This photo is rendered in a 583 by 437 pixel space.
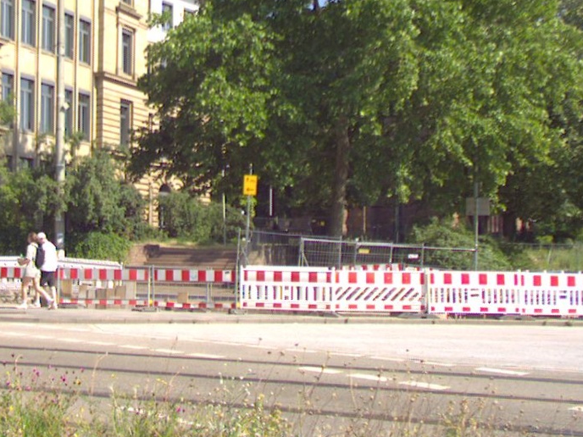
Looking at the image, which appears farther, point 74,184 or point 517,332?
point 74,184

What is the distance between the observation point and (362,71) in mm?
30621

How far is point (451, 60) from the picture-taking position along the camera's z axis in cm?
3118

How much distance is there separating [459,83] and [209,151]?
9850mm

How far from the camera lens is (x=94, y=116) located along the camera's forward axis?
49.2 metres

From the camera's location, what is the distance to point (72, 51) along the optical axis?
4744 cm

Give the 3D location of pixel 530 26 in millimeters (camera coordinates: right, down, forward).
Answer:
(9599, -7761, 38267)

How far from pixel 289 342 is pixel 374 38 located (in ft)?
67.0

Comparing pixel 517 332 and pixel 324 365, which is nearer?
pixel 324 365

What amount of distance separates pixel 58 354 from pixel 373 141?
2790 centimetres

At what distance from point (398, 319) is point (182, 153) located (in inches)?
694

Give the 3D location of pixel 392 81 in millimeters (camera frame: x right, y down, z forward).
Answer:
(3722, -5102, 34173)

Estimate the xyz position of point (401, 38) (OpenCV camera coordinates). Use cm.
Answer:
(348, -579, 2951)

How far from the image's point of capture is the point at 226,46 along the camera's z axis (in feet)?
102

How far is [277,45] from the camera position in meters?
36.5

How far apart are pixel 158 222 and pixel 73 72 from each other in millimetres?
10879

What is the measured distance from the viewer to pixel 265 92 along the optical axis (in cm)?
3306

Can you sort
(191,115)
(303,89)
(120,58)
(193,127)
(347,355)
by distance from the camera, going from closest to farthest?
(347,355)
(191,115)
(303,89)
(193,127)
(120,58)

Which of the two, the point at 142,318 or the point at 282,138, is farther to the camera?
the point at 282,138

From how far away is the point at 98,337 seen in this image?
14.3 meters

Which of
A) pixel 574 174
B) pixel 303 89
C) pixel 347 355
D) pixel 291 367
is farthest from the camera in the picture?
pixel 574 174

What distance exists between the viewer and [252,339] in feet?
47.5

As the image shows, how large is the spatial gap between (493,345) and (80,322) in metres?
7.71
